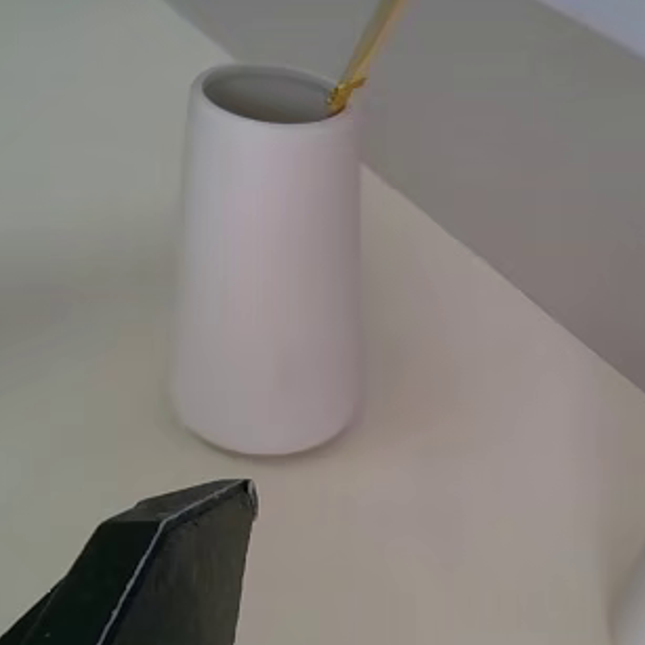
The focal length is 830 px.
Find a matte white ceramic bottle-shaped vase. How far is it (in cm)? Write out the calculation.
Pixel: (269, 276)
Opposite edges: (266, 68), (266, 454)
Apparent size = 454 - 68 = 386 px
Actual size ≈ 14.7 cm
Distance = focal length × actual size / apparent size = 830 × 14.7 / 386 = 31.6 cm
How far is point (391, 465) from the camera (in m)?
0.360
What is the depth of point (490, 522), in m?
0.348
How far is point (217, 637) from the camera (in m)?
0.089
